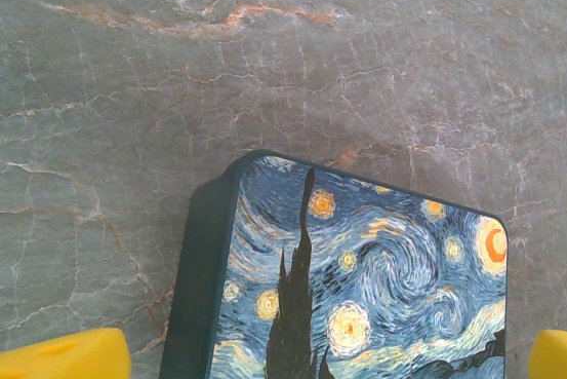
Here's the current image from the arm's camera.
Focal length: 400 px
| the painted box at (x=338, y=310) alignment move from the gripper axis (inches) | right 0.2; down 1.8 |
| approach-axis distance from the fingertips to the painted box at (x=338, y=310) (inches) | 2.5 |
